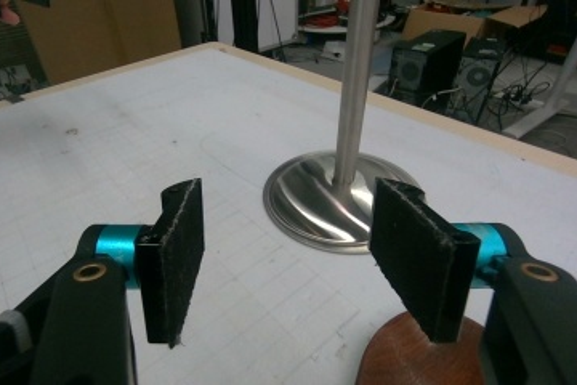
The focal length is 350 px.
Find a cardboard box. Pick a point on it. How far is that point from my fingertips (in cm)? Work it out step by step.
Where the fingertips would meet: pixel (278, 212), depth ≈ 11.2 cm
Cardboard box: pixel (425, 20), depth ≈ 239.1 cm
Ahead = object depth − fingertip depth = 239.1 − 11.2 = 227.9 cm
Right of the fingertips ≈ 119.6 cm
Down from the fingertips ≈ -119.4 cm
Distance = √(ahead² + right² + down²) = √(227.9² + 119.6² + (-119.4)²) = 283.7 cm
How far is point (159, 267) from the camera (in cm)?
6.8
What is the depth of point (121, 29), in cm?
183.0
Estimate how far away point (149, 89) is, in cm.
57.8
